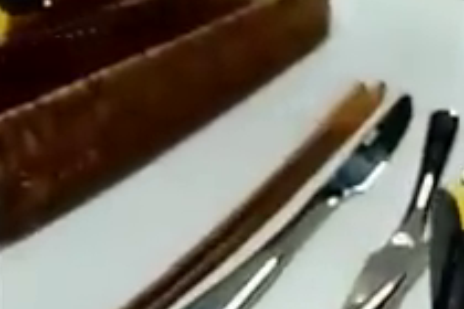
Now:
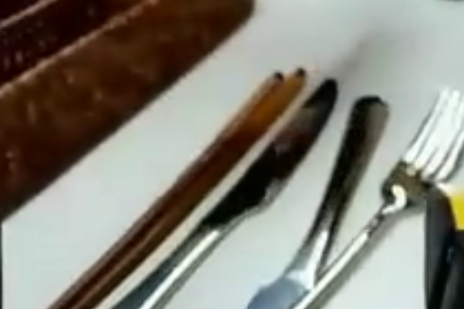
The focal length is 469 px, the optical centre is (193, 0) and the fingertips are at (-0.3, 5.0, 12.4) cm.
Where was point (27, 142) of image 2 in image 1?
[136, 116]
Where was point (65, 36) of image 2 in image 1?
[168, 28]
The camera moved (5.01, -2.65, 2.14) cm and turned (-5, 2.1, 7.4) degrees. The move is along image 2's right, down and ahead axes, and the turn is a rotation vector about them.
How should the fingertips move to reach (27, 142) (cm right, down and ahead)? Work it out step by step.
In image 1: (136, 116)
Lens distortion: too large to triangulate
Depth by eye ≈ 20.1 cm
Right of the camera ≈ -7.7 cm
Down from the camera ≈ 6.6 cm
Offset = (right, down, depth) − fingertips = (-7.7, 6.6, 20.1) − (-0.3, 5.0, 12.4) = (-7.4, 1.6, 7.7) cm
Would the fingertips close on that exact spot? no
